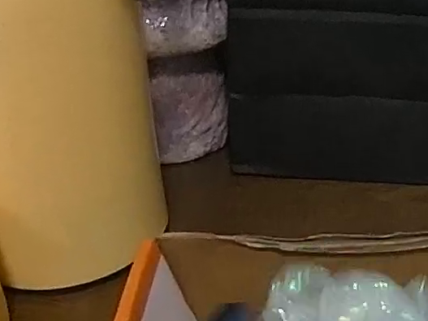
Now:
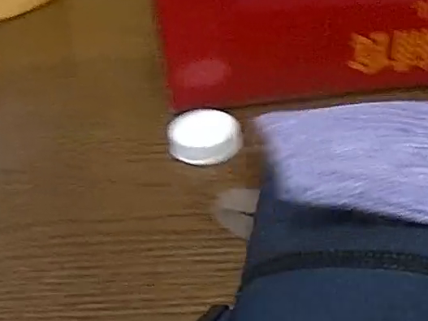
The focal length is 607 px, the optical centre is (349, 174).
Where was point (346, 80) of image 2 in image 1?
out of view
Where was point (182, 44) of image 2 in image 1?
out of view
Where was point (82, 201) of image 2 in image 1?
out of view
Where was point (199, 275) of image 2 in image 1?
out of view
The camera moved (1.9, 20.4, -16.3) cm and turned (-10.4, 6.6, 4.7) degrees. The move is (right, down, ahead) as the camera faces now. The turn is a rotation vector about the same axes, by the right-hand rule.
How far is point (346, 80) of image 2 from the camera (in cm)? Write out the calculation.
Same point in image 1: out of view, so can't triangulate
Depth by eye ≈ 28.9 cm
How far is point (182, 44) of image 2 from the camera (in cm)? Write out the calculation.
Same point in image 1: out of view, so can't triangulate
Depth by eye ≈ 25.6 cm
